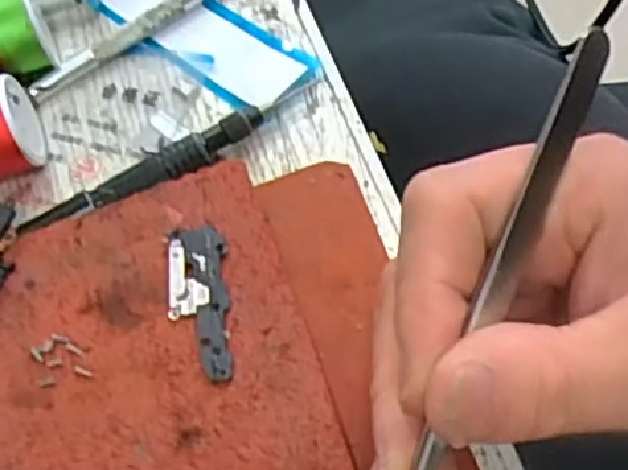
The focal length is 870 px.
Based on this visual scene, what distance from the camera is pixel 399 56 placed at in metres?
0.401

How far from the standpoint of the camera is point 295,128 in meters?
0.308

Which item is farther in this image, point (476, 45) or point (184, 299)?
point (476, 45)

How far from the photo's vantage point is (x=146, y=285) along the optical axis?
246 millimetres

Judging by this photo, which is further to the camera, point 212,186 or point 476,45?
point 476,45

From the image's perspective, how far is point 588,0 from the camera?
1.382 metres

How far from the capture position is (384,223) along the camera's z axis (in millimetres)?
279

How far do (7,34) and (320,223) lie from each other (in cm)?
14.1

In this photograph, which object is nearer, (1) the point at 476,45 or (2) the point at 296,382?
(2) the point at 296,382

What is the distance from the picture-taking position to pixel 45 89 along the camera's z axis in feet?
1.091

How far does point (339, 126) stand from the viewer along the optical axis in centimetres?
30.6

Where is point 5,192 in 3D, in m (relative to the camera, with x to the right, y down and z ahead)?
(-0.112, -0.016, 0.316)

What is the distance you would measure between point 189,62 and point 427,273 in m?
0.179

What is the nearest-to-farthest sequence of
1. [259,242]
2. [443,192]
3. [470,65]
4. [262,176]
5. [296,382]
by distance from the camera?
[443,192]
[296,382]
[259,242]
[262,176]
[470,65]

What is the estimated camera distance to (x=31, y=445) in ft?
0.742

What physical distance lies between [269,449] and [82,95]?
7.02 inches

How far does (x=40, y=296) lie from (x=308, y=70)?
0.417ft

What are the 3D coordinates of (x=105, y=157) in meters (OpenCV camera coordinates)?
(-0.076, -0.028, 0.317)

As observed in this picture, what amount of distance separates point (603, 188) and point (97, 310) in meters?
0.139

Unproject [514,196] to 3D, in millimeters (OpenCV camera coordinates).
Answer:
(43, -8, 186)

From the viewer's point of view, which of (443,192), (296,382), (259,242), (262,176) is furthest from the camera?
(262,176)

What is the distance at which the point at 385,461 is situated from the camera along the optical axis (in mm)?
191

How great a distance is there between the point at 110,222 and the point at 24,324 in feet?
0.126
